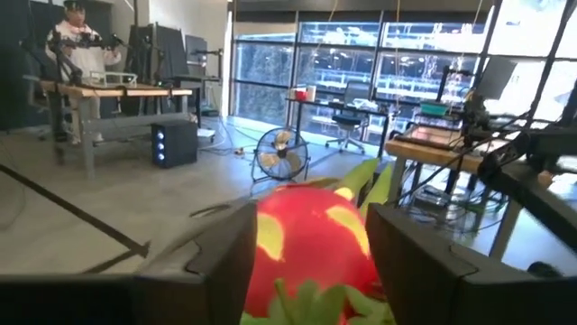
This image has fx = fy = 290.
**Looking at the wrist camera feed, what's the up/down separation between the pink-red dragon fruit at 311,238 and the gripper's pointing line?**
0.8 inches down

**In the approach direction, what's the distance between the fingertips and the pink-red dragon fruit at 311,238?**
~0.6 inches

